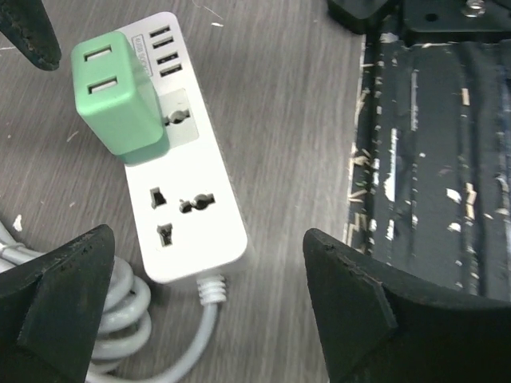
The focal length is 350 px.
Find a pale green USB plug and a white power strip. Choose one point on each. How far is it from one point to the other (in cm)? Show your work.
Pale green USB plug: pixel (114, 93), depth ≈ 13.2 cm
White power strip: pixel (192, 235), depth ≈ 15.4 cm
Difference across the image ≈ 6.4 cm
Depth difference = 15.4 - 13.2 = 2.2 cm
Total distance = √(difference across the image² + depth difference²) = √(6.4² + 2.2²) = 6.8 cm
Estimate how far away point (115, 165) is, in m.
0.213
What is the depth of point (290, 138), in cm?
19.5
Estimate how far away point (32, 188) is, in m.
0.219
